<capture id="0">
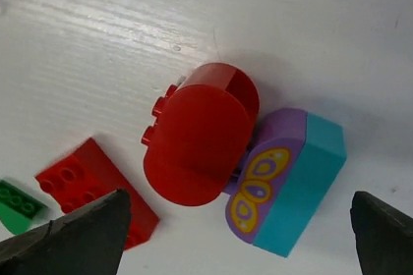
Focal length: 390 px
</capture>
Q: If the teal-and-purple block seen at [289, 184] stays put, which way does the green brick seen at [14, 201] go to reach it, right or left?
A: right
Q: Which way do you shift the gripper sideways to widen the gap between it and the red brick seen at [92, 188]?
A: right
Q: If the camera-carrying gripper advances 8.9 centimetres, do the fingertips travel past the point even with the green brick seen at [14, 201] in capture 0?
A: Yep
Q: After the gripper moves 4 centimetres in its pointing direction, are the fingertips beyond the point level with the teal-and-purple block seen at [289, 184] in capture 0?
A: Yep
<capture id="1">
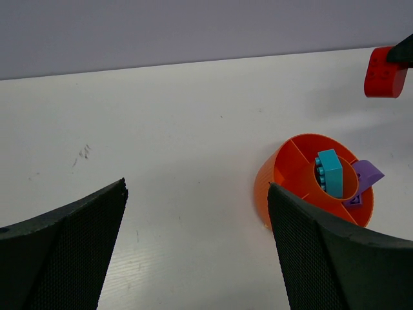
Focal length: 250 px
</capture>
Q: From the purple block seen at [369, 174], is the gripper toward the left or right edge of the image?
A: left
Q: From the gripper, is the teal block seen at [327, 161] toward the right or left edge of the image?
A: right
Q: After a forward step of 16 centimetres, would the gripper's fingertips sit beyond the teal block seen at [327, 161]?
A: Yep
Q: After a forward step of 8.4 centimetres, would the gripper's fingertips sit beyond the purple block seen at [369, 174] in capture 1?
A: Nope
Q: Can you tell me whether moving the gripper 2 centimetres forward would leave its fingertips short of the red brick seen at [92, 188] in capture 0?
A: Yep
